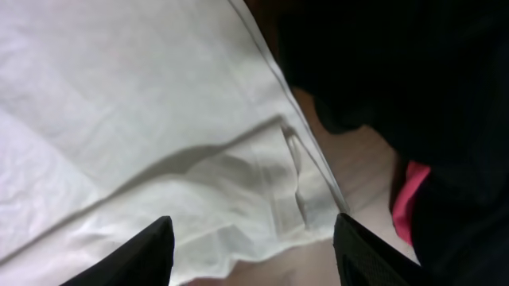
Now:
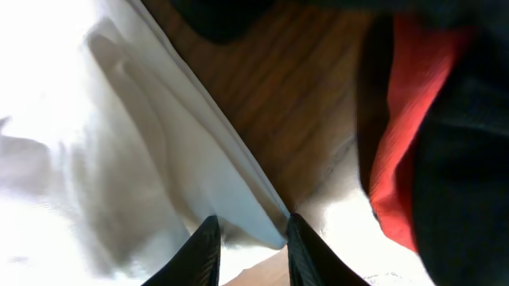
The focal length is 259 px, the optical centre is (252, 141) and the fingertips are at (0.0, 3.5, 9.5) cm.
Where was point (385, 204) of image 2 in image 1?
[399, 220]
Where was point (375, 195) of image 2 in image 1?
[395, 214]
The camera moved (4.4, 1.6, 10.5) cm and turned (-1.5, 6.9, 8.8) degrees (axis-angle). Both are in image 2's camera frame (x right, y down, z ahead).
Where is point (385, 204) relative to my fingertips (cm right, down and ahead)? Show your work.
Same point in image 1: (399, 220)
Lens distortion: small, but there's too little parallax to triangulate reliably
Estimated depth ≈ 8.4 cm
Right of the camera = (x − centre x) × depth ÷ focal length = (385 − 252) × 8.4 ÷ 259 = 4.3 cm
Down from the camera = (y − centre y) × depth ÷ focal length = (204 − 141) × 8.4 ÷ 259 = 2.0 cm
From the fingertips = (right, down, depth) − fingertips = (4.3, 2.0, 8.4) − (0.0, 3.5, 9.5) = (4.3, -1.5, -1.1) cm
Is that point where the fingertips would close? maybe
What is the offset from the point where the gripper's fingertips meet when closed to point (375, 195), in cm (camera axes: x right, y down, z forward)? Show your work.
Same point in image 1: (395, 214)
Lens distortion: small, but there's too little parallax to triangulate reliably
Estimated depth ≈ 8.4 cm
Right of the camera = (x − centre x) × depth ÷ focal length = (375 − 252) × 8.4 ÷ 259 = 4.0 cm
Down from the camera = (y − centre y) × depth ÷ focal length = (195 − 141) × 8.4 ÷ 259 = 1.8 cm
From the fingertips = (right, down, depth) − fingertips = (4.0, 1.8, 8.4) − (0.0, 3.5, 9.5) = (4.0, -1.7, -1.1) cm
Is that point where the fingertips would close? no
